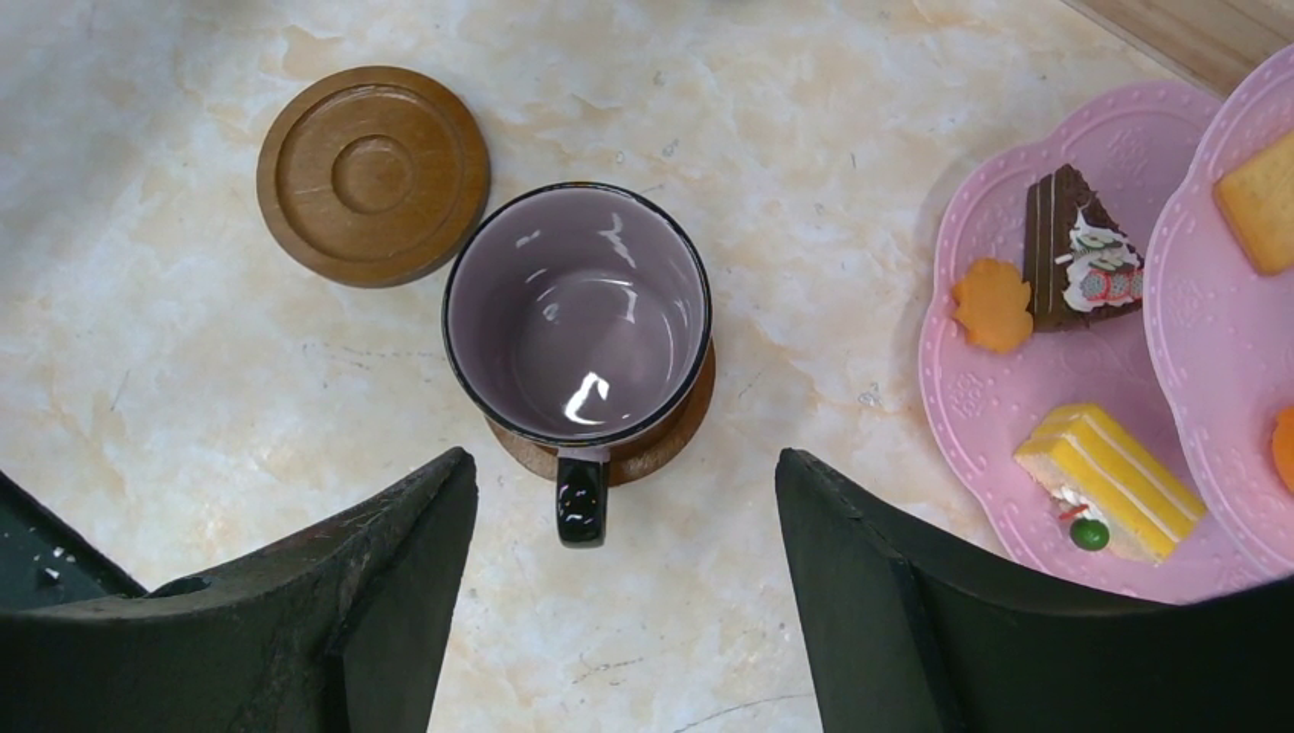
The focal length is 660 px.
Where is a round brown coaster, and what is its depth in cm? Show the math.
Location: (374, 156)
Edges: (258, 177), (489, 177)
Apparent size = 489 - 258 = 231 px
True size ≈ 10.9 cm
Distance from the camera = focal length * true size / apparent size = 660 * 10.9 / 231 = 31.1 cm
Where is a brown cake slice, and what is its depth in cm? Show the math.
Location: (1081, 255)
Edges: (1065, 165), (1091, 323)
Apparent size = sqrt((1091 - 1065)^2 + (323 - 165)^2) = 160 px
True size ≈ 7.0 cm
Distance from the camera = focal length * true size / apparent size = 660 * 7.0 / 160 = 28.9 cm
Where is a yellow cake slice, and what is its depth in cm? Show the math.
Location: (1081, 454)
Edges: (1080, 515), (1143, 448)
Apparent size = sqrt((1143 - 1080)^2 + (515 - 448)^2) = 92 px
True size ≈ 3.9 cm
Distance from the camera = focal length * true size / apparent size = 660 * 3.9 / 92 = 28.0 cm
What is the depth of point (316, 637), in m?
0.075
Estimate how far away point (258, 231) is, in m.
0.317
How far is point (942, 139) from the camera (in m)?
0.328
